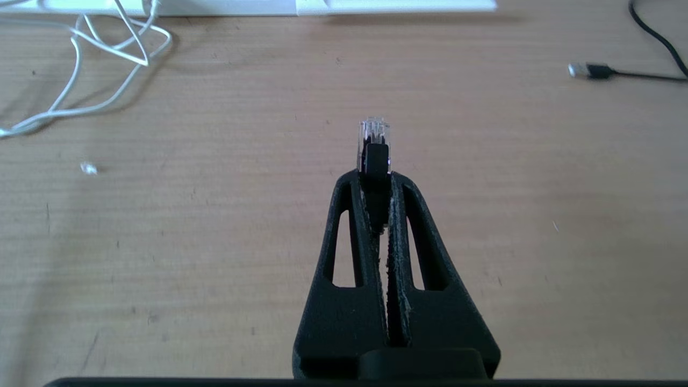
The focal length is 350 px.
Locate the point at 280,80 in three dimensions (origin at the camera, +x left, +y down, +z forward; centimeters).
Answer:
(4.9, -8.8, 26.2)

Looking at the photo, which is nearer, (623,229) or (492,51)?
(623,229)

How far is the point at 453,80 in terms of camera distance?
0.268m

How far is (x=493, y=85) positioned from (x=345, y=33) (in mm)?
126

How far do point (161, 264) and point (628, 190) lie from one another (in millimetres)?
289

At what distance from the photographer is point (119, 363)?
0.168 meters

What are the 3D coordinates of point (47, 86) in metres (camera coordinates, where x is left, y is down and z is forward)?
(0.216, -0.081, 0.253)

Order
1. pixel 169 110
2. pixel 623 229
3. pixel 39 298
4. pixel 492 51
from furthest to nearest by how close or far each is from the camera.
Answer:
pixel 492 51 → pixel 169 110 → pixel 623 229 → pixel 39 298

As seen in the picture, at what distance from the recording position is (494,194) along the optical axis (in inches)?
8.65

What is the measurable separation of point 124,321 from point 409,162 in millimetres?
185

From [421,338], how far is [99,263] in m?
0.194

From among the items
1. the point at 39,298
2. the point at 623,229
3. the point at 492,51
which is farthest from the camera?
the point at 492,51

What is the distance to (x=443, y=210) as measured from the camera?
21.3cm

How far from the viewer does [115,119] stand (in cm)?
24.1

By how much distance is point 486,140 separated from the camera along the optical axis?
0.790 ft

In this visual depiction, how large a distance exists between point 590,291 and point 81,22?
0.405 meters

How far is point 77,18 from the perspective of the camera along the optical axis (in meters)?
0.282

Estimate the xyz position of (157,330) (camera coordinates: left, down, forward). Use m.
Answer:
(0.095, 0.067, 0.176)

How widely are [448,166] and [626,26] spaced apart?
0.805ft

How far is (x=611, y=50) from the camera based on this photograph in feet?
0.970

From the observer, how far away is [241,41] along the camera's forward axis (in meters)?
0.283

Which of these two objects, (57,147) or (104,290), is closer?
(104,290)

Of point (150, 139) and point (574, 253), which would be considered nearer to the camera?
point (574, 253)
